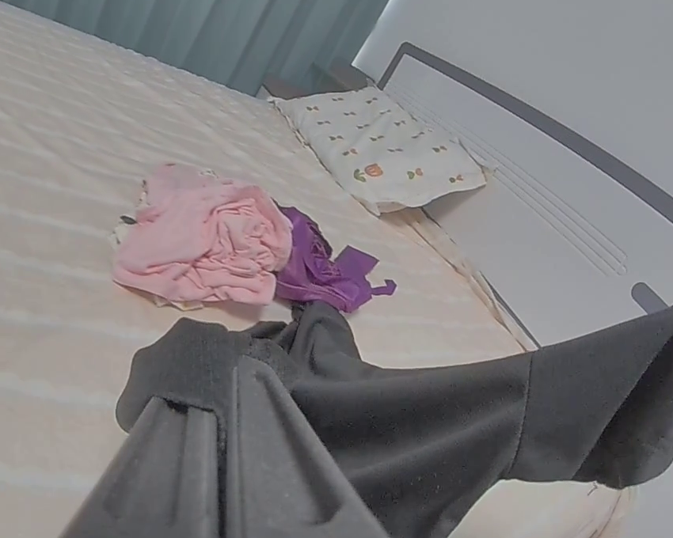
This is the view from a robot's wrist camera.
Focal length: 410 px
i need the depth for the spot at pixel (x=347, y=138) 121.3 centimetres
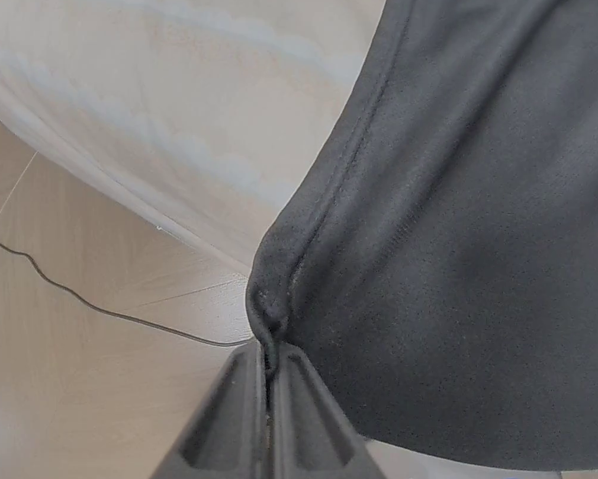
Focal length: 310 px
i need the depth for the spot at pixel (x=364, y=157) 13.1 centimetres
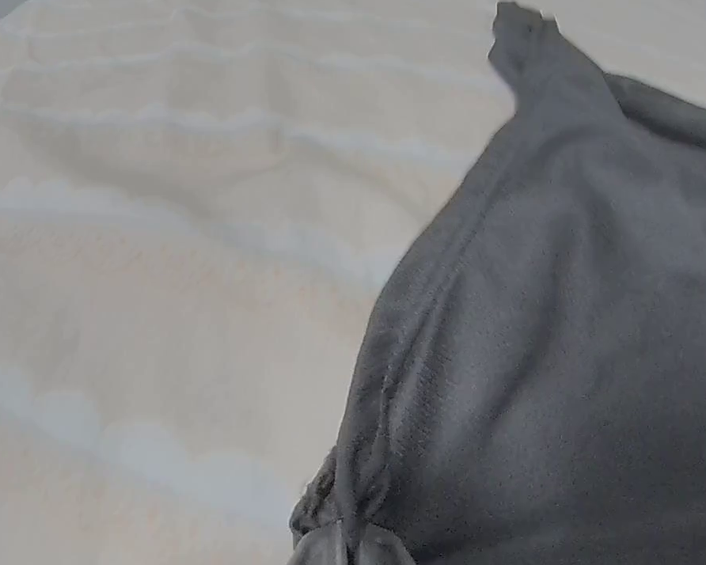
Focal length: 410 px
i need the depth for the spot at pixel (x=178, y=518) 8.9 centimetres
